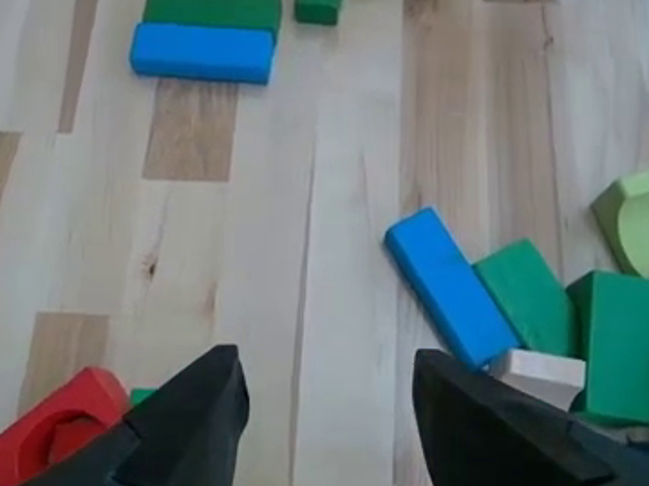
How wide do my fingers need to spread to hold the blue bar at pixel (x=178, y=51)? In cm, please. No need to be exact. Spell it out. Three centimetres
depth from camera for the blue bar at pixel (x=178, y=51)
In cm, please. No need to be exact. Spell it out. Thirty-one centimetres
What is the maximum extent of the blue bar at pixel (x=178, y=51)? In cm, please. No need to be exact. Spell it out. Eight centimetres
